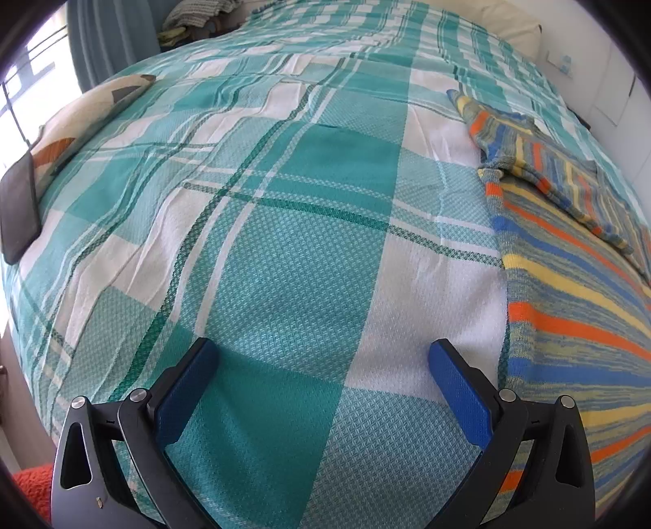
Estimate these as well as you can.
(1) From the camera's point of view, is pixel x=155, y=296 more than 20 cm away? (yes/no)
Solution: no
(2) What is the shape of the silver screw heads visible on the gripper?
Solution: Round
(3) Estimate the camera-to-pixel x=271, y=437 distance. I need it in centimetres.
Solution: 7.4 cm
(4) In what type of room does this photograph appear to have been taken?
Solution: The photograph appears to have been taken in a bedroom.
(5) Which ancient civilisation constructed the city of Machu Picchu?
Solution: The Inca civilisation
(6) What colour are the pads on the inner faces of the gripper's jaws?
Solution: The pads on the gripper's jaws are blue.
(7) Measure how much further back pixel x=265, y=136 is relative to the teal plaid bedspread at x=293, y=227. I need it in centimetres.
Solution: 4.3 cm
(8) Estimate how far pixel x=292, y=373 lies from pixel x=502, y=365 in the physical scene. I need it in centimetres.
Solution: 9.0 cm
